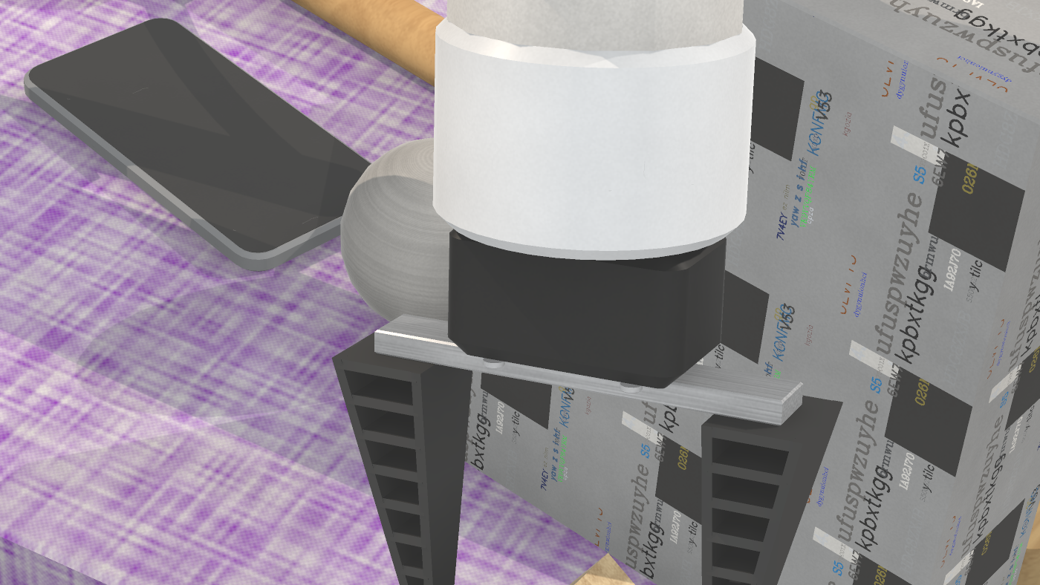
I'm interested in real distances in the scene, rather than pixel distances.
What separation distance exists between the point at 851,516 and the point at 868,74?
0.456 ft

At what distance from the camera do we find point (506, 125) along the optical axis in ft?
1.668

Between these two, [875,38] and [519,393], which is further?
[519,393]

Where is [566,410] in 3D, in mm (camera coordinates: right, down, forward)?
(14, 36, 725)

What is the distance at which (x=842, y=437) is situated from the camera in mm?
650

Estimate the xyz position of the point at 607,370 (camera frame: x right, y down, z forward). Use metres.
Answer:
(0.019, 0.017, 0.535)

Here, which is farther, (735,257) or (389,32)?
(389,32)

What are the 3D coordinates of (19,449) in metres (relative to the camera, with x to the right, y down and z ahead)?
(-0.159, 0.050, 0.765)

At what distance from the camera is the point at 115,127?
0.888 m

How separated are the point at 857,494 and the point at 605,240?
0.580 feet

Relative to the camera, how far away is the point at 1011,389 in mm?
631

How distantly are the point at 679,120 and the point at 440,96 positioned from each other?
0.055 m

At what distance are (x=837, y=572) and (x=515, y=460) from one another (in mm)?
122

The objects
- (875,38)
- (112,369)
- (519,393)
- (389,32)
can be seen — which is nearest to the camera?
(875,38)

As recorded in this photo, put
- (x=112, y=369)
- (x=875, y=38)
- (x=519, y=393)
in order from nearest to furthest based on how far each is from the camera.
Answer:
(x=875, y=38) → (x=519, y=393) → (x=112, y=369)

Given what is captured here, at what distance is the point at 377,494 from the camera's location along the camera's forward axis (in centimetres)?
57.9

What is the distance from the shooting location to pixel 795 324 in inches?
25.25

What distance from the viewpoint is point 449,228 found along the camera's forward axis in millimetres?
776

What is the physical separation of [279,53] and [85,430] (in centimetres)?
22.7

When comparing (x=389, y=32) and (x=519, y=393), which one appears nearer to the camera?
(x=519, y=393)

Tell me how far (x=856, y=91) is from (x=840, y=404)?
3.42 inches

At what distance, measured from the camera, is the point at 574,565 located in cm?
74.0

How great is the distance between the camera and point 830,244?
619 mm
